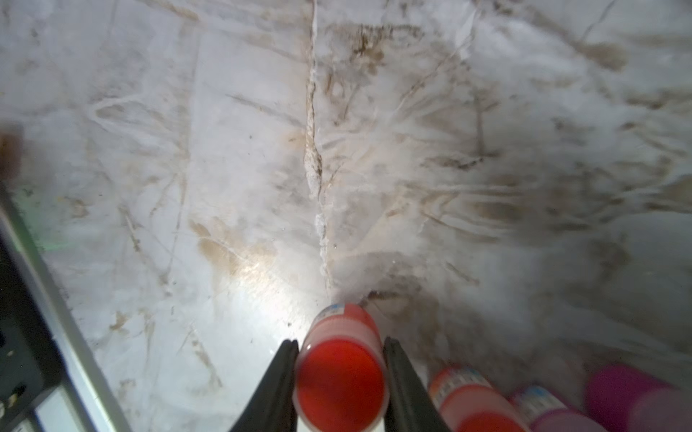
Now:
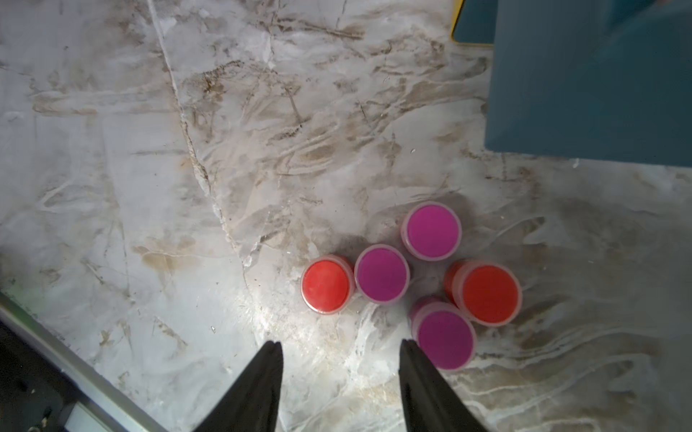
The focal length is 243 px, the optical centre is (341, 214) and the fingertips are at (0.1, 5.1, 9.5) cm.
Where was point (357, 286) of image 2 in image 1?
out of view
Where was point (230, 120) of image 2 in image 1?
[379, 108]
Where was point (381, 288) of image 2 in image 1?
out of view
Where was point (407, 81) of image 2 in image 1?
[673, 165]
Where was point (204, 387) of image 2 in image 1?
out of view
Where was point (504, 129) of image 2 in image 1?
out of view
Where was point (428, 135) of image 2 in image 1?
[681, 261]
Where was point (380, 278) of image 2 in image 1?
out of view
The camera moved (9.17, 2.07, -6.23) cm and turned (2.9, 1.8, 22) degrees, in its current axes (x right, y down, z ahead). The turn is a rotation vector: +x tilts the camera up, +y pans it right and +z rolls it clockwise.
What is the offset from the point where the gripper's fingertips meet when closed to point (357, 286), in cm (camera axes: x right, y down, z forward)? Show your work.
Match in image 1: out of view, so can't triangulate
Depth ≈ 14.8 cm
Right of the camera ≈ 1.0 cm
Down from the camera ≈ 4.1 cm
Offset = (right, down, depth) − fingertips = (1.0, 4.1, 14.8) − (0.1, 5.1, 9.5) = (0.9, -1.0, 5.3) cm
Would the fingertips close on that exact spot? no
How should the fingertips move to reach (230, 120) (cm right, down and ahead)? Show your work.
Match in image 1: (379, 108)
Lens distortion: small
Corrected for the turn = (379, 108) rotated by (-2.9, -1.8, -22) degrees = (332, 117)
Parallax in x = 332 − 230 = 102 px
Pixels from centre = 332 − 341 = -9 px
Depth = (focal length × move right − pixels from centre × move ahead) ÷ parallax = (243 × 9.17 − (-9) × (-6.23)) ÷ 102 = (2228.31 − 56.07) ÷ 102 = 2172.24 ÷ 102 = 21.3 cm
Right of the camera ≈ -9.7 cm
Down from the camera ≈ -7.7 cm
Offset = (right, down, depth) − fingertips = (-9.7, -7.7, 21.3) − (0.1, 5.1, 9.5) = (-9.8, -12.8, 11.8) cm
Would the fingertips close on that exact spot? no
